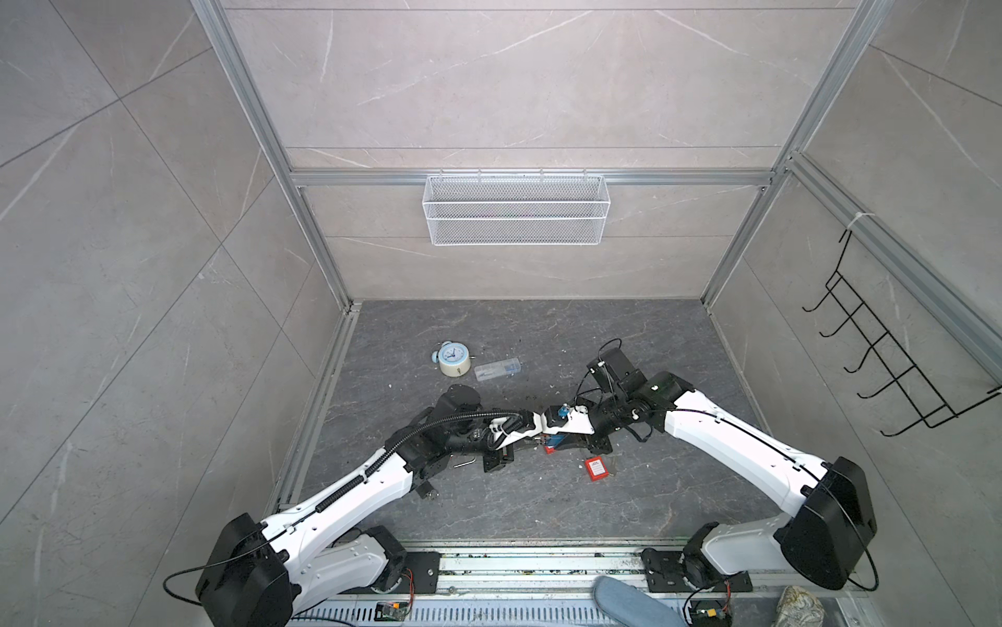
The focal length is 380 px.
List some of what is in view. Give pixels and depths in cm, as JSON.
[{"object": "red padlock right outer", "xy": [596, 468], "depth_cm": 87.6}, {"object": "white wire basket", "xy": [551, 216], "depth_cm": 95.6}, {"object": "black wire hook rack", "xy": [934, 410], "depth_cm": 58.3}, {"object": "blue slipper", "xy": [625, 605], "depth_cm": 69.5}, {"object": "patterned shoe", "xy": [797, 607], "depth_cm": 68.9}]
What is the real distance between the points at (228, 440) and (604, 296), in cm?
106.1
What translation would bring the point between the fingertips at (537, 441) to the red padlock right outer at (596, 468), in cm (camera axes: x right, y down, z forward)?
14.5, 10.4, 14.6
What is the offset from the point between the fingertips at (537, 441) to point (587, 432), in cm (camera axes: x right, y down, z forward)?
8.2, -3.4, -6.2
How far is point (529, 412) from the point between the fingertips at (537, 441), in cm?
12.8
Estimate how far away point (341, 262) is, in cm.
116.0
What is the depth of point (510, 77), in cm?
78.1
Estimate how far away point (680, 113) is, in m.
0.84
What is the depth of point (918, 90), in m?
0.64
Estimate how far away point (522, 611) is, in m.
0.71
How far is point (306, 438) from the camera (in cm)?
95.9
